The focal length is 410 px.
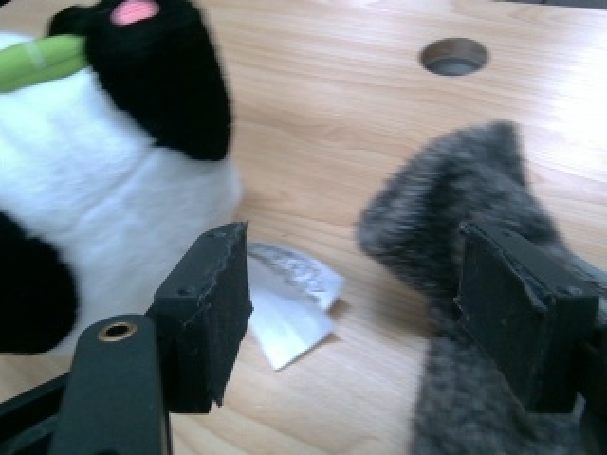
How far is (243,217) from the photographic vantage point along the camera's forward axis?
244 millimetres

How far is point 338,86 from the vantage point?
0.990ft

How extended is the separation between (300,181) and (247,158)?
4.5 centimetres

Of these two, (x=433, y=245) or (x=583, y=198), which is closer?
(x=433, y=245)

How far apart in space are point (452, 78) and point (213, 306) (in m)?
0.268

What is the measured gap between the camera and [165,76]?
0.153m

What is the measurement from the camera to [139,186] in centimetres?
16.6

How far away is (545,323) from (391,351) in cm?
12.0

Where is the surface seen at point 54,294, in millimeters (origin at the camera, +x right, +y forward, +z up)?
(-89, 150, -24)

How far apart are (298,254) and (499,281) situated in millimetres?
146

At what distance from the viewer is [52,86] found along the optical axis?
16.7cm

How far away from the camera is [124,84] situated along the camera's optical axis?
0.500 feet

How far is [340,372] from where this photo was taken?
0.180 m

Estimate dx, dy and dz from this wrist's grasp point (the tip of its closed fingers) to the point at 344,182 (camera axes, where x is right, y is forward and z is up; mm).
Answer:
(11, 133, 33)

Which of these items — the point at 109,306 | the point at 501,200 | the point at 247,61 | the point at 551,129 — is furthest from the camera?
the point at 247,61

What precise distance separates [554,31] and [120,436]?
361 mm

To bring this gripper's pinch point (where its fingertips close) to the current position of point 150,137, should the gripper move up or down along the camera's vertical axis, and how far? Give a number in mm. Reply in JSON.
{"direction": "up", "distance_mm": 42}

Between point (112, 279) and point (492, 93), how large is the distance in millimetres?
249

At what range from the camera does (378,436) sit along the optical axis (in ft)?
0.531

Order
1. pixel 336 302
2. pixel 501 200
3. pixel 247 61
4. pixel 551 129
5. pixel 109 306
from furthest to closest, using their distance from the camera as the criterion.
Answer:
pixel 247 61 → pixel 551 129 → pixel 336 302 → pixel 109 306 → pixel 501 200

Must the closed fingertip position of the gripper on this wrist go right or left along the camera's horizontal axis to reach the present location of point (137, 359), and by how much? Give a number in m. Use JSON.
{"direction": "left", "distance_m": 0.038}

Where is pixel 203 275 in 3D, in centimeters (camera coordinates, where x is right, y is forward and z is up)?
(-1.9, 7.9, -0.9)

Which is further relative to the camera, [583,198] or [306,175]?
[306,175]

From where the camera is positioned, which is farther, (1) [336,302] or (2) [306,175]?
(2) [306,175]

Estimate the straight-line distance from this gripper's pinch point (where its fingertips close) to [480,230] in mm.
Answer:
34

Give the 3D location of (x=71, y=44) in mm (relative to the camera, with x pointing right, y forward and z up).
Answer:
(-95, 173, 75)

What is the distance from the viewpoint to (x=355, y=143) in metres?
0.263
